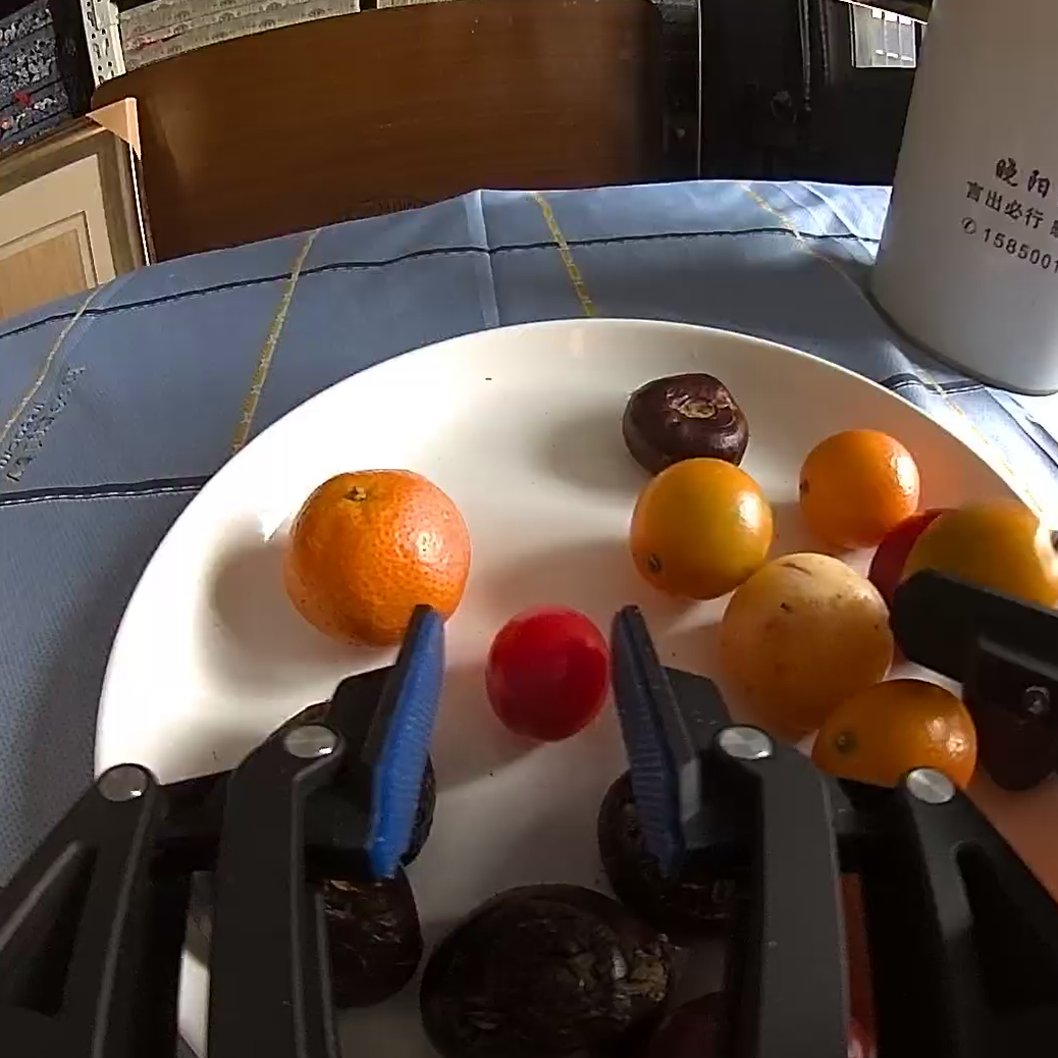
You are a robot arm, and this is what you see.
For someone standing across from the camera and looking straight back at it, is the red round fruit near (547, 657) to the left or right of the orange fruit near (378, 542)?
Left
Would shifting the red round fruit near (547, 657) to the left, in the camera's view, reduce its clearance from the orange fruit near (378, 542)?
Yes
